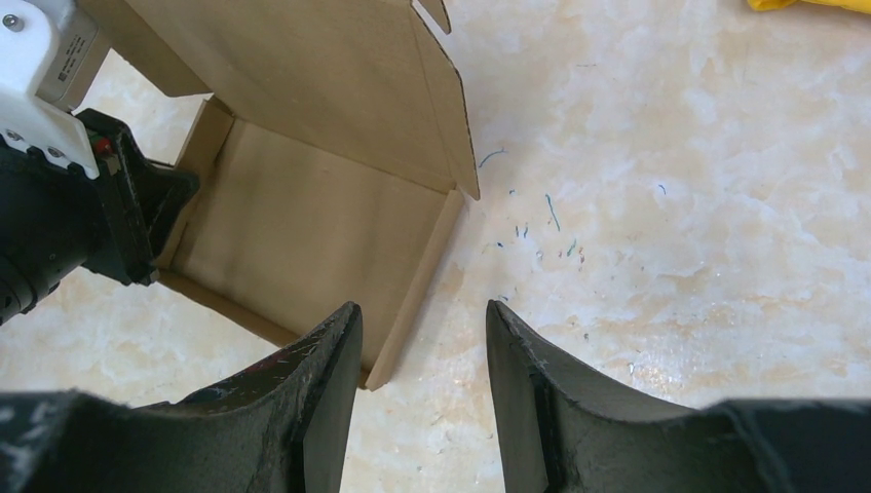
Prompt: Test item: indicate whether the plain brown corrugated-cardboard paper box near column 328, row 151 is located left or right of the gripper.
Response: Left

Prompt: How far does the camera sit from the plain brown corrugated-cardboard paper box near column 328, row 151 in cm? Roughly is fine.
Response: Around 32 cm

